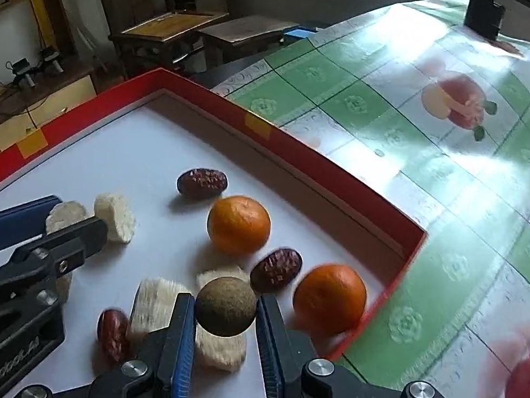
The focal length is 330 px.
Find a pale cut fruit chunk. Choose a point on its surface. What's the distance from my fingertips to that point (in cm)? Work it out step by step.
Where the fingertips would meet: pixel (222, 312), depth ~ 12.9 cm
Pale cut fruit chunk: pixel (110, 206), depth ~ 17.4 cm
Ahead = object depth - fingertip depth = 17.4 - 12.9 = 4.5 cm
Right of the fingertips ~ -6.0 cm
Down from the fingertips ~ -4.5 cm
Total distance = sqrt(ahead**2 + right**2 + down**2) = sqrt(4.5**2 + (-6.0)**2 + (-4.5)**2) = 8.7 cm
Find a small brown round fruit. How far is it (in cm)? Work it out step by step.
Location: (227, 301)
Edge pixels: (195, 306), (255, 306)
Size in the image = 255 - 195 = 60 px
Real size ~ 2.1 cm
Depth = focal length * real size / size in the image = 330 * 2.1 / 60 = 11.6 cm
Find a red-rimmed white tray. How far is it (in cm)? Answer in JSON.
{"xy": [131, 140], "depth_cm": 26.0}
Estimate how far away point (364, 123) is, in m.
0.259
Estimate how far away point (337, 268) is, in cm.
14.2
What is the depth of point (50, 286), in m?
0.107
